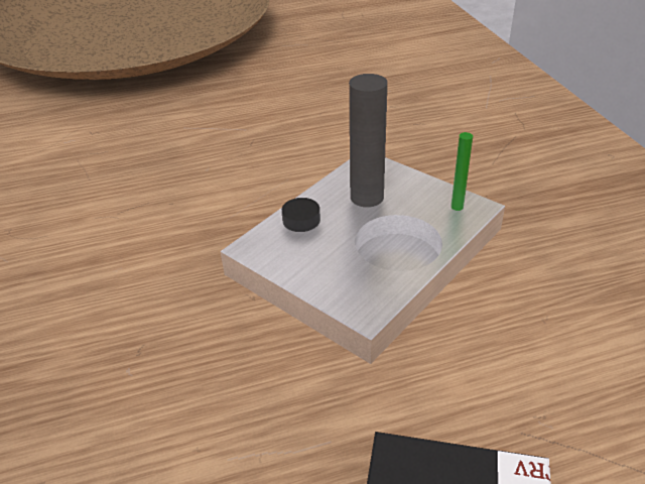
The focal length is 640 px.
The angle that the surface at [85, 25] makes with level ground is 0°.
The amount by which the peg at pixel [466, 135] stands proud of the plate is 4 centimetres.
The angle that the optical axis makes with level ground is 40°.
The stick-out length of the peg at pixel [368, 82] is 6 centimetres.
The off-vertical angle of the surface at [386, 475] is 90°.
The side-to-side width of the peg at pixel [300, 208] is 2 centimetres.
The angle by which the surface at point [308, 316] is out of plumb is 0°.
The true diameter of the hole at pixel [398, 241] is 4 centimetres.
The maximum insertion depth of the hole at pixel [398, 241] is 1 centimetre.
